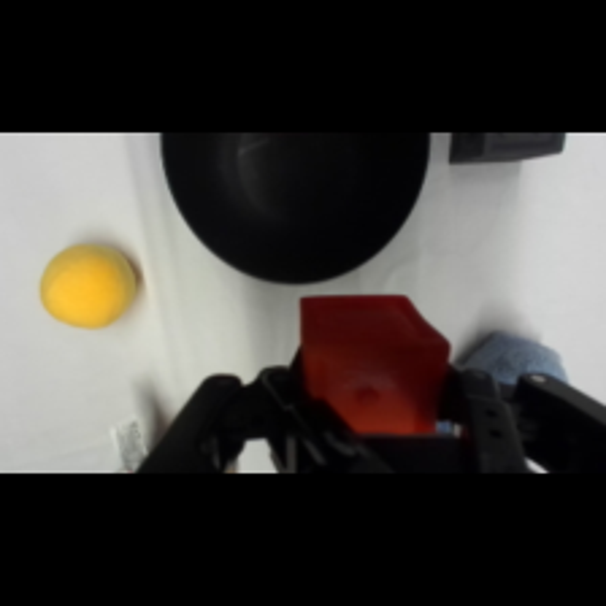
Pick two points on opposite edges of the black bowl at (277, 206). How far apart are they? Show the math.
Actual size ≈ 16.3 cm
Opposite edges: (179, 208), (412, 208)
Size in pixels = 412 − 179 = 233 px
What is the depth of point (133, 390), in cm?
33.8
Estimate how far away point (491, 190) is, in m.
0.28
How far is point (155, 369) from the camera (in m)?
0.33
